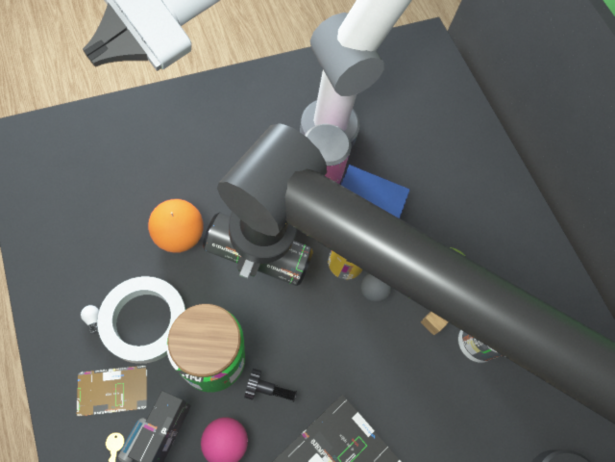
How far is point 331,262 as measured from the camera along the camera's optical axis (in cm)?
75.2

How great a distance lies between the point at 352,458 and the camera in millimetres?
670

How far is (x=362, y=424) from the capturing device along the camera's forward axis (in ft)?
2.253

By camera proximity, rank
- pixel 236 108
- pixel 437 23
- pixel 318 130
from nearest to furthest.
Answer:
1. pixel 318 130
2. pixel 236 108
3. pixel 437 23

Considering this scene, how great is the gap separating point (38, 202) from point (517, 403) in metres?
0.737

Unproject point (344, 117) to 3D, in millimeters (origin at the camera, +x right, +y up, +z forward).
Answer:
(55, 168, 784)

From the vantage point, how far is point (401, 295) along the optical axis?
0.770m

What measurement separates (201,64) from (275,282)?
44.89 inches

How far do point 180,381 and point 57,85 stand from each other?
4.130 ft

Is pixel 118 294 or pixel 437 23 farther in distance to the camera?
pixel 437 23

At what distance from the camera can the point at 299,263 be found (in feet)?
2.149

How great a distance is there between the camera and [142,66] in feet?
5.439

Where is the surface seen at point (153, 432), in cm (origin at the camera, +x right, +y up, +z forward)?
(-17.2, -22.4, 58.7)

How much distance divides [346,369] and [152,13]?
0.494 metres

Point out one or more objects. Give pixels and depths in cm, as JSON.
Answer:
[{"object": "cube", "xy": [433, 322], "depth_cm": 73.2}, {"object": "card", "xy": [111, 391], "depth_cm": 68.2}]

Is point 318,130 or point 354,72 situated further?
point 318,130

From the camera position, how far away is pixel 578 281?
80.6 centimetres

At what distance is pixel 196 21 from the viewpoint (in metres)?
1.747
